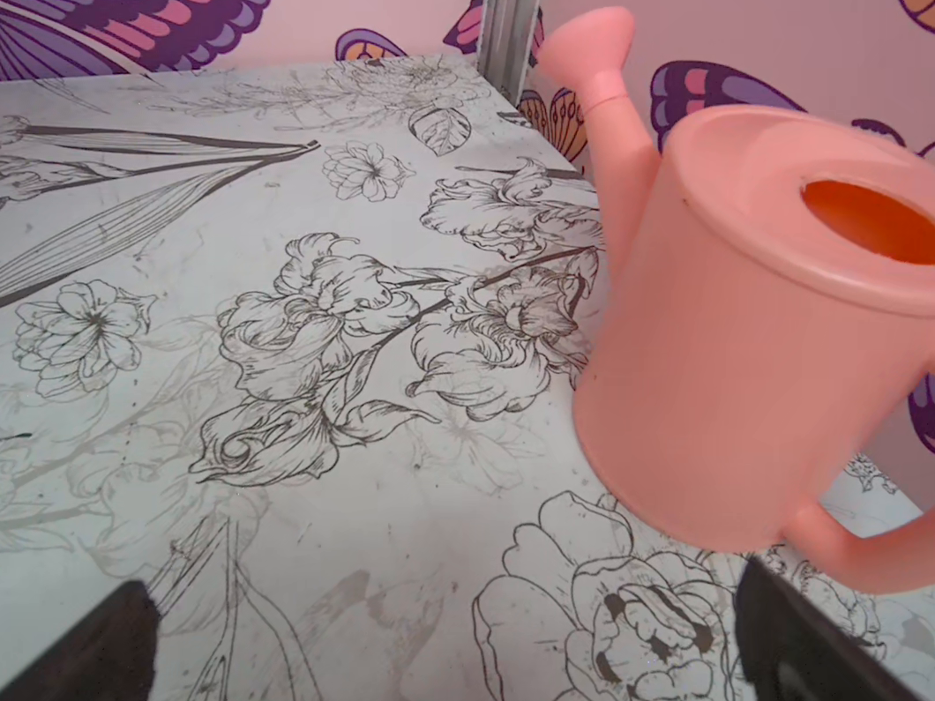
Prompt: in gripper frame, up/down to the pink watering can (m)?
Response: On the wrist cam picture, the pink watering can is away from where the fingers aim, vertically, by 0.025m up.

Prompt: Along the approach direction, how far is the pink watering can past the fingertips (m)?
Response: The gripper's remaining advance to be level with the pink watering can is 0.069m.

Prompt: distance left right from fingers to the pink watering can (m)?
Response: Compared with the fingertips, the pink watering can sits off to the side by 0.088m to the right.

